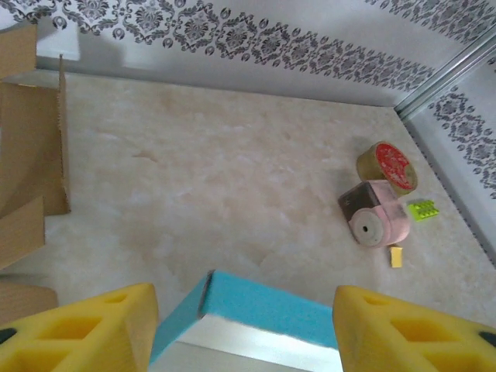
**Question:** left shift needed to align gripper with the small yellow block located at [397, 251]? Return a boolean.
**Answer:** False

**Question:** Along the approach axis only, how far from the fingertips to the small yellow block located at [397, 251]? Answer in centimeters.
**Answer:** 29.0 centimeters

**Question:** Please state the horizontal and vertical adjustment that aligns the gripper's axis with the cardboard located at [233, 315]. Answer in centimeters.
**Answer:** Left 0.6 centimeters, then down 6.1 centimeters

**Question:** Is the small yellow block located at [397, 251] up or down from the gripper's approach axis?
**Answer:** Down

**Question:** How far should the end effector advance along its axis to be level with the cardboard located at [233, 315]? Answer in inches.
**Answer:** 1.9 inches

